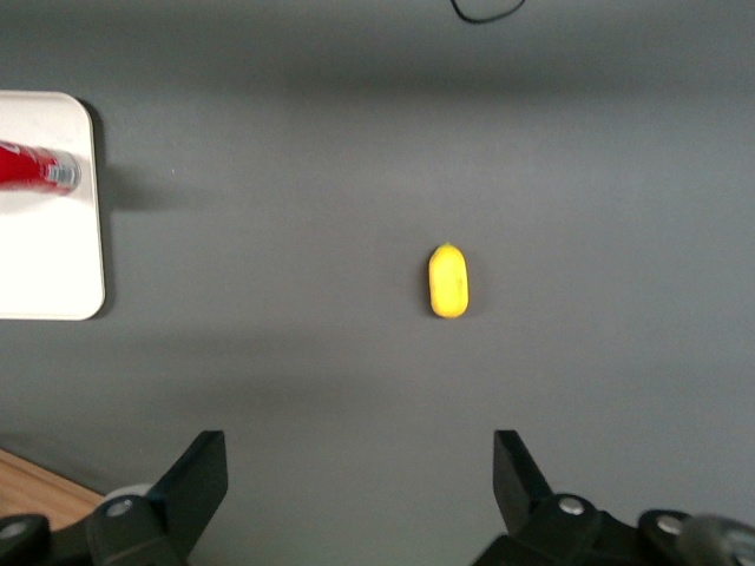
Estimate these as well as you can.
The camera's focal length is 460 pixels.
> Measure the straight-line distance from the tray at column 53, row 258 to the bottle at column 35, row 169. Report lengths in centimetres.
That's roughly 13.0 cm.
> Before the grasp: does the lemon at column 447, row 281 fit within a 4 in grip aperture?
yes
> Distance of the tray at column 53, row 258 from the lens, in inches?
I'd estimate 21.8 in.
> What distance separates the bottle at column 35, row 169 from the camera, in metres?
It's roughly 0.470 m from the lens.
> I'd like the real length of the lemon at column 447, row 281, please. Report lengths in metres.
Roughly 0.087 m at its longest.
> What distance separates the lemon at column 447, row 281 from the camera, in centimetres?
It's about 52.0 cm away.
